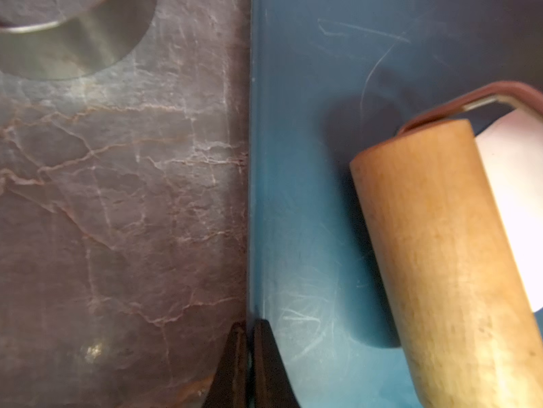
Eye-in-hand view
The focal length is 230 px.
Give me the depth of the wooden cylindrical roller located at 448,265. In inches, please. approximately 3 inches
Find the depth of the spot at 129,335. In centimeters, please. approximately 9 centimeters
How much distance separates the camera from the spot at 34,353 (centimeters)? approximately 8 centimeters
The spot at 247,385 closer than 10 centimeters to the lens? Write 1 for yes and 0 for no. 1
